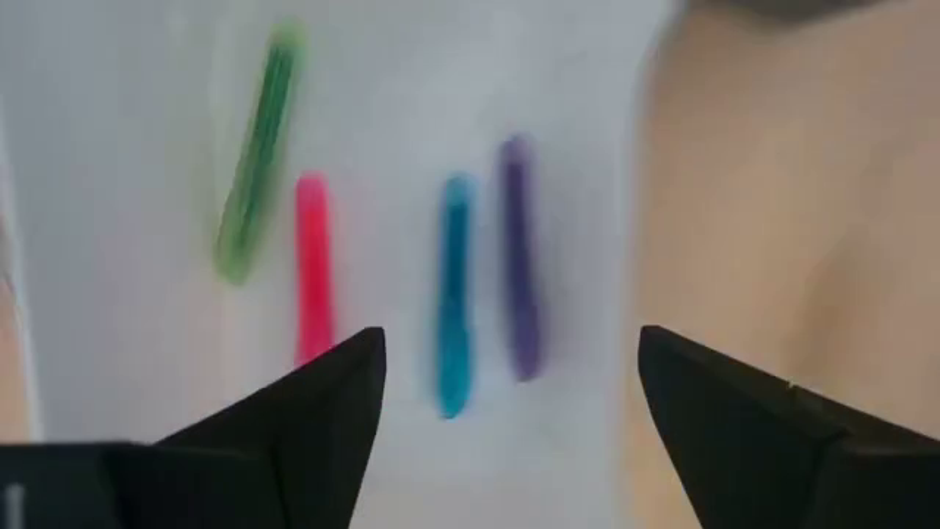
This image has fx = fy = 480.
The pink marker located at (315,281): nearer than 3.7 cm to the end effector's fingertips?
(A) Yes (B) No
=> B
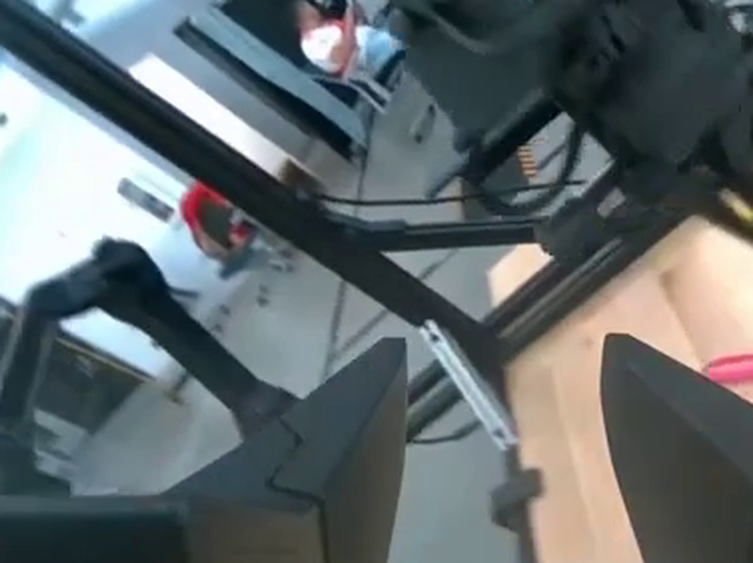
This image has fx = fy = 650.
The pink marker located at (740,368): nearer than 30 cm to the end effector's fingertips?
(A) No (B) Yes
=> A
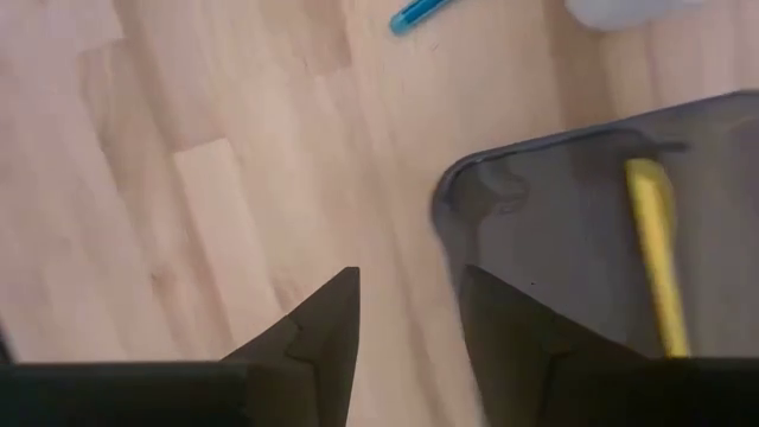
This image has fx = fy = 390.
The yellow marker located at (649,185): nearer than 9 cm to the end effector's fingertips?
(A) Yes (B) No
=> B
